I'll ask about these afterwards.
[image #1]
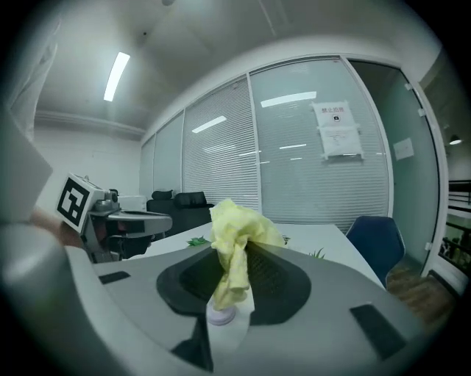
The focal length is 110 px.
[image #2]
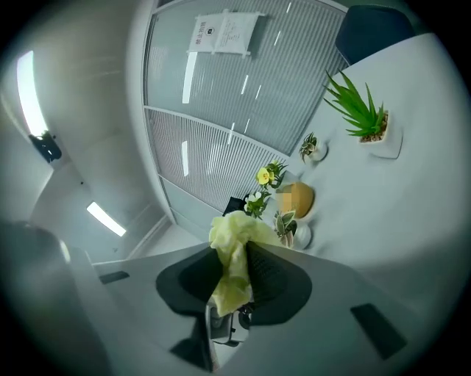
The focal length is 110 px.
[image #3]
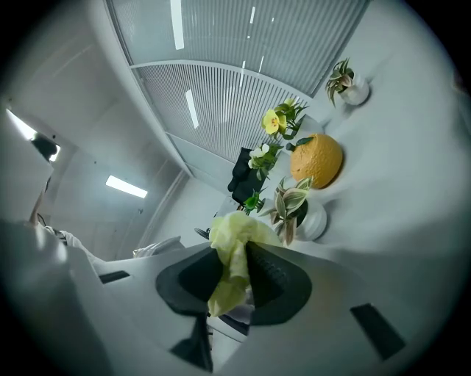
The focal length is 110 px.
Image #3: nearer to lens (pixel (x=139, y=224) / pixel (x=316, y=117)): Pixel (x=316, y=117)
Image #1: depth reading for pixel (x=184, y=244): 55 centimetres
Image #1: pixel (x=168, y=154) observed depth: 175 centimetres
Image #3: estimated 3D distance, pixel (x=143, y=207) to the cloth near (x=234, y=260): 391 centimetres
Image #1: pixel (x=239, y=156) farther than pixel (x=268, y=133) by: 14 centimetres
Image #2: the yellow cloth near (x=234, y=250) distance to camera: 10 centimetres
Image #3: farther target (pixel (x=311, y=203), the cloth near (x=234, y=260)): Pixel (x=311, y=203)
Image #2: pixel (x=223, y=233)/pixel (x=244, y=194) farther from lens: Pixel (x=244, y=194)
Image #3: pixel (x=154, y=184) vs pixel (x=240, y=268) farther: Pixel (x=154, y=184)
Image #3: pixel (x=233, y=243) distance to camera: 9 centimetres
